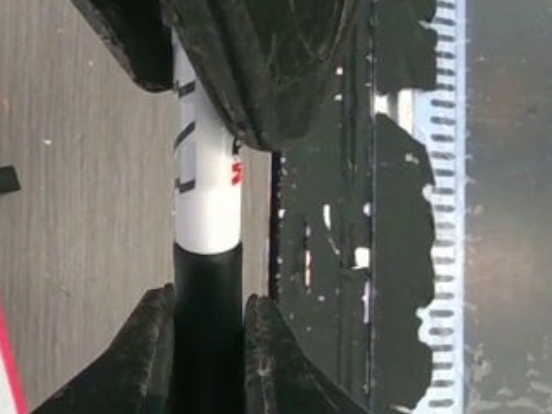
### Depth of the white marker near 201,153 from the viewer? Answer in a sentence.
That's 4.2 inches.

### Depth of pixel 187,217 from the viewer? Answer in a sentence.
That's 4.4 inches.

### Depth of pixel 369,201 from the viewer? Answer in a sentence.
That's 18.2 inches.

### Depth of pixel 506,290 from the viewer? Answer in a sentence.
That's 19.5 inches.

